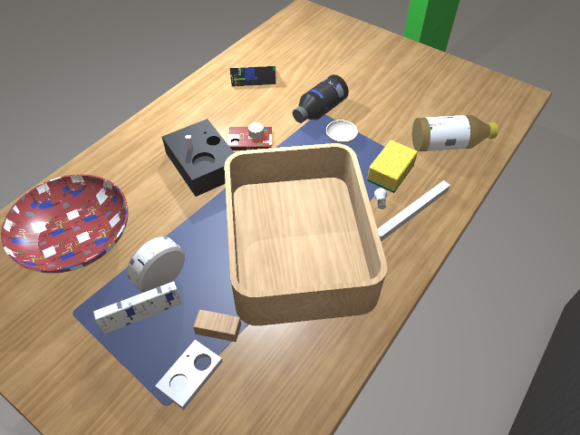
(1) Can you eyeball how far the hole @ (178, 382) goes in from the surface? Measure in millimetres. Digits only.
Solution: 6
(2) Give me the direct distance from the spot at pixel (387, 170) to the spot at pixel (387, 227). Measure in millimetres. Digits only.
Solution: 112
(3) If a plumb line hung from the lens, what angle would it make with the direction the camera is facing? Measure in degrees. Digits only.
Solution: 38
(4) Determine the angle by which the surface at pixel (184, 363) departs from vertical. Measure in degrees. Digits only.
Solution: 90
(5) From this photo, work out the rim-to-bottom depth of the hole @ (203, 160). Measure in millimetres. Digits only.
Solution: 10
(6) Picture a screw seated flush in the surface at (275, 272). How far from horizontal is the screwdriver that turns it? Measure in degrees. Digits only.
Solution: 90
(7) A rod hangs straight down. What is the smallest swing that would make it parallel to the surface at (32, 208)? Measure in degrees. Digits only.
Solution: 43
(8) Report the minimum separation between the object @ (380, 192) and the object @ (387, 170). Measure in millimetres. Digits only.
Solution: 14
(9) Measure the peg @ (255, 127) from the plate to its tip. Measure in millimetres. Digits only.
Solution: 17
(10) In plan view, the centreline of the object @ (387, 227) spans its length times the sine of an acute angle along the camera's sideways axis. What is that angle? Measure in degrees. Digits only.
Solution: 50
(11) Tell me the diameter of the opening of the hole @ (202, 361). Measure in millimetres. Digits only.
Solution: 25
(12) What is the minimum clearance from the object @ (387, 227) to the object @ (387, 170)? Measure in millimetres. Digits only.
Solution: 43
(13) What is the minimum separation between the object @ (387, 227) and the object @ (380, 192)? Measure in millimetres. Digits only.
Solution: 25
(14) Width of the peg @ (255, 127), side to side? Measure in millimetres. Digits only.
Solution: 29
